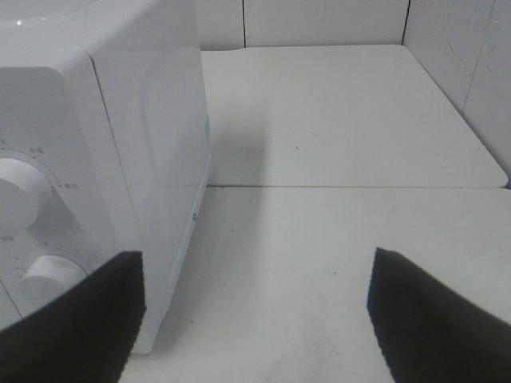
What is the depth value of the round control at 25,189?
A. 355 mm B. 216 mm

B

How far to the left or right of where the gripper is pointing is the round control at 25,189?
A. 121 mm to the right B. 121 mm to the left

B

